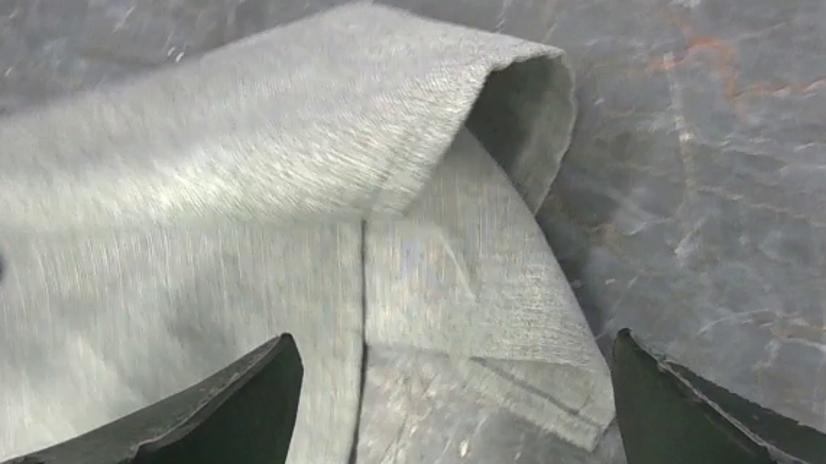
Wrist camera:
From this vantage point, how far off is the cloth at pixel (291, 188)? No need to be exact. Approximately 170 mm
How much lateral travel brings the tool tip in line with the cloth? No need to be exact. 45 mm left
